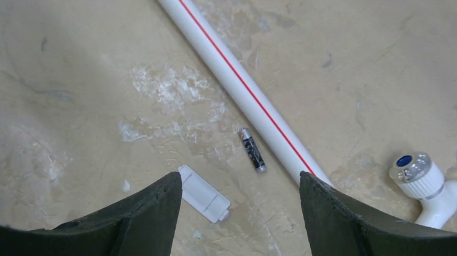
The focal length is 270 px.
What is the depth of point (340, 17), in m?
0.285
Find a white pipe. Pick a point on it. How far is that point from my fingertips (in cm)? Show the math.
Where the fingertips would meet: pixel (240, 178), depth ≈ 14.8 cm
White pipe: pixel (234, 78), depth ≈ 23.2 cm
Forward = object depth − fingertip depth = 23.2 − 14.8 = 8.4 cm
Right of the fingertips ≈ -0.6 cm
Down from the fingertips ≈ -7.2 cm
Distance = √(forward² + right² + down²) = √(8.4² + (-0.6)² + (-7.2)²) = 11.1 cm
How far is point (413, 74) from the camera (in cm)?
28.7
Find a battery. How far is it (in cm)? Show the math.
Location: (254, 154)
Opposite edges: (242, 128), (262, 171)
Apparent span = √((262 − 242)² + (171 − 128)²) = 47 px
Physical span ≈ 4.4 cm
Distance from the camera = focal length × physical span ÷ apparent span = 270 × 4.4 ÷ 47 = 25.3 cm
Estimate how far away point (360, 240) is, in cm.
7.2
